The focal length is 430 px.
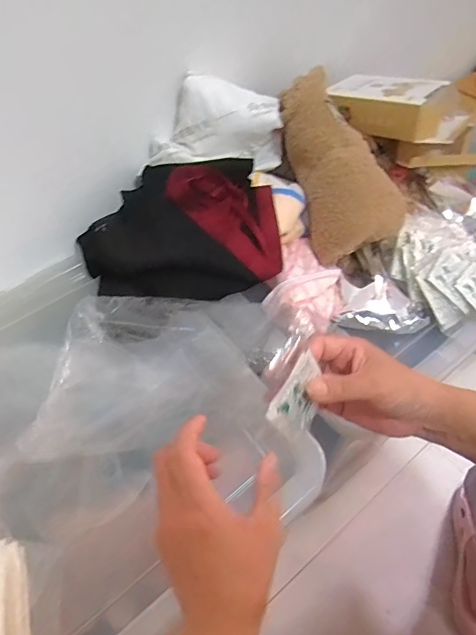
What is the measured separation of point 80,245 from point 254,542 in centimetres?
50.3

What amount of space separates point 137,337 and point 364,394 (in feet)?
0.973

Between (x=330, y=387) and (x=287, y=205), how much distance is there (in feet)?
1.069

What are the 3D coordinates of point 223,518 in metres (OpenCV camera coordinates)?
(-0.010, 0.130, 0.280)

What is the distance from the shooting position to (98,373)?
0.527m

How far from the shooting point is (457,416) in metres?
0.347

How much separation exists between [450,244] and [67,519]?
1.913 ft

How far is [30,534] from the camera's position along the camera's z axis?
462 mm

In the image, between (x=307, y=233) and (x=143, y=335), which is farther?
(x=307, y=233)

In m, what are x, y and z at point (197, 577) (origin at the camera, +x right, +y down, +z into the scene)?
(-0.025, 0.161, 0.269)

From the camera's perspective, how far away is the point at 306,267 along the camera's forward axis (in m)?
0.596

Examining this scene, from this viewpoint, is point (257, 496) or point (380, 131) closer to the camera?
point (257, 496)

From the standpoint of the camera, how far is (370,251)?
2.021 ft

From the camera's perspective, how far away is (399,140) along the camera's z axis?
68.0 centimetres

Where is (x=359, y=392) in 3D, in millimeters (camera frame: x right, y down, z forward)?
(93, 57, 332)

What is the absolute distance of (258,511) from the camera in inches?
11.72

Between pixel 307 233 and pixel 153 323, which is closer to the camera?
pixel 153 323

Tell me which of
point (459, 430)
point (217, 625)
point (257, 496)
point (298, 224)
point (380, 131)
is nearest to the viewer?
point (217, 625)

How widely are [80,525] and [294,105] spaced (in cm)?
58.4

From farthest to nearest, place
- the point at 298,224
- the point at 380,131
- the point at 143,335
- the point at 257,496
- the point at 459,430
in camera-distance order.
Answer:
the point at 380,131 → the point at 298,224 → the point at 143,335 → the point at 459,430 → the point at 257,496

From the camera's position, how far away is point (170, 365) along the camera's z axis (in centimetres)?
55.2

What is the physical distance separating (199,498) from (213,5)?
4.525ft

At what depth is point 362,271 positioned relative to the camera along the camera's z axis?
1.969ft
